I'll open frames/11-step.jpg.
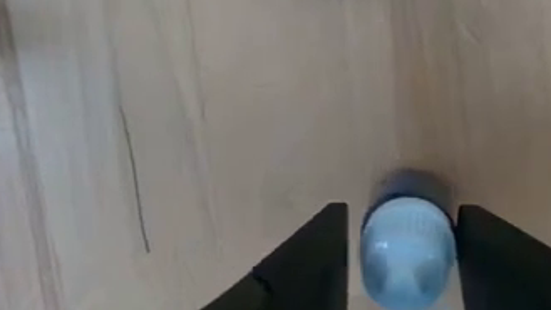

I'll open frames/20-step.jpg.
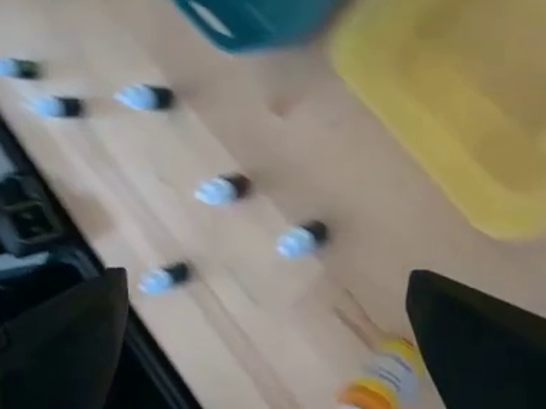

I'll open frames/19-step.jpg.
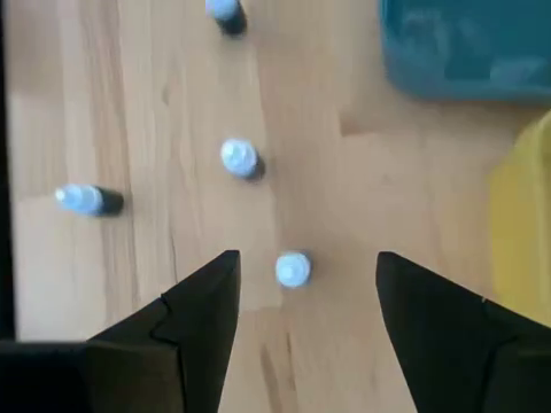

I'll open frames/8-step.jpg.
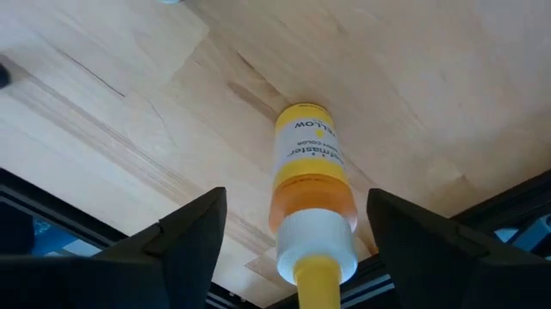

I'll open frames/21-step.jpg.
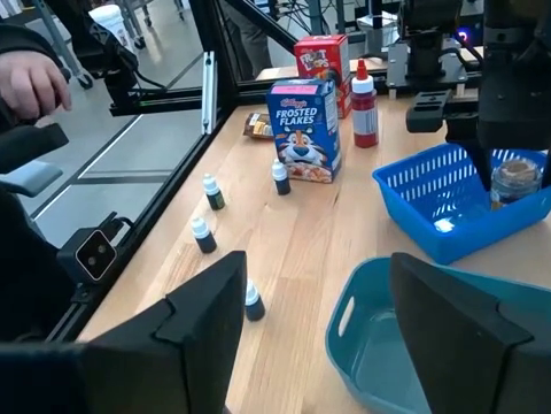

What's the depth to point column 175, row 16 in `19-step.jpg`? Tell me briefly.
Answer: Depth: 25.3 cm.
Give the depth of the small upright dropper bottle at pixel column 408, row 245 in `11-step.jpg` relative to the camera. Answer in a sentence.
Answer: I'd estimate 9.0 cm.
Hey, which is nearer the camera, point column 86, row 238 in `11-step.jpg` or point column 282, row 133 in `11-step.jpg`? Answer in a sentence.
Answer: Pretty sure it's point column 282, row 133 in `11-step.jpg`.
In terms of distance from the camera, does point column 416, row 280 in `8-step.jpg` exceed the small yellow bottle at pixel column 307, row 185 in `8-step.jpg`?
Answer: No
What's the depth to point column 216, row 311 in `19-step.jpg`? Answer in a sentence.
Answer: It's about 7.9 cm away.
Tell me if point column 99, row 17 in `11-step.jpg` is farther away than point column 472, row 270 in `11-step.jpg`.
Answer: Yes
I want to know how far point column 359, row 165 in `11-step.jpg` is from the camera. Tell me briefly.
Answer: Approximately 12.8 cm.
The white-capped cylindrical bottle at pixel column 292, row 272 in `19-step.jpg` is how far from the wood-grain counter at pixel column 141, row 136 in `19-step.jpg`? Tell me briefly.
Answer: Straight line: 14.2 cm.
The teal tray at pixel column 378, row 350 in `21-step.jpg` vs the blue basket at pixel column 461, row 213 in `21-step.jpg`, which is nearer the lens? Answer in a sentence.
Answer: The teal tray is closer to the camera.
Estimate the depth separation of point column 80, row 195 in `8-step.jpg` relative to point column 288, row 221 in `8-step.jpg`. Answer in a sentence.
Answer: Point column 80, row 195 in `8-step.jpg` is farther by 11.9 cm.
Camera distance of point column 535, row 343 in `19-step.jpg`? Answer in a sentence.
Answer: I'd say 5.8 cm.
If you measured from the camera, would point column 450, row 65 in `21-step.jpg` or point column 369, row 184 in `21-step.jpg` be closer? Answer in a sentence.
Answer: The closer one is point column 369, row 184 in `21-step.jpg`.
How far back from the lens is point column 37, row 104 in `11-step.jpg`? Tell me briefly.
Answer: Maybe 14.7 cm.
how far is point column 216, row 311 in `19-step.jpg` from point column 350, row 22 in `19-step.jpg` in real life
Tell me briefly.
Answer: Best guess: 21.4 cm.
